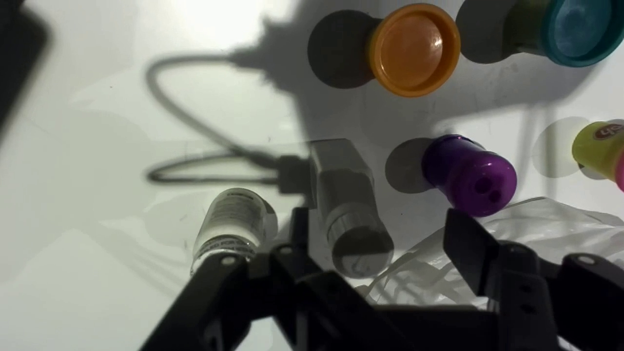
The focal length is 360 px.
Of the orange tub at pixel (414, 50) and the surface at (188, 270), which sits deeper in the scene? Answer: surface at (188, 270)
